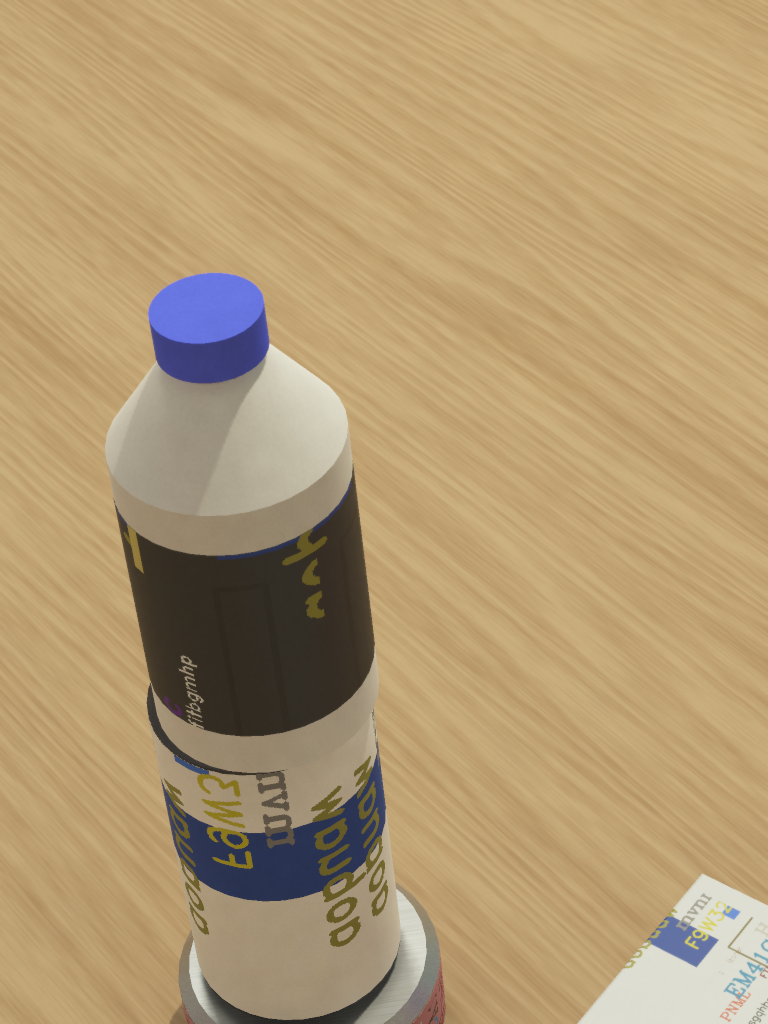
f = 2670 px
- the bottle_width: 6.4 cm
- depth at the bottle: 69.6 cm
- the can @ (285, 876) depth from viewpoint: 79.0 cm
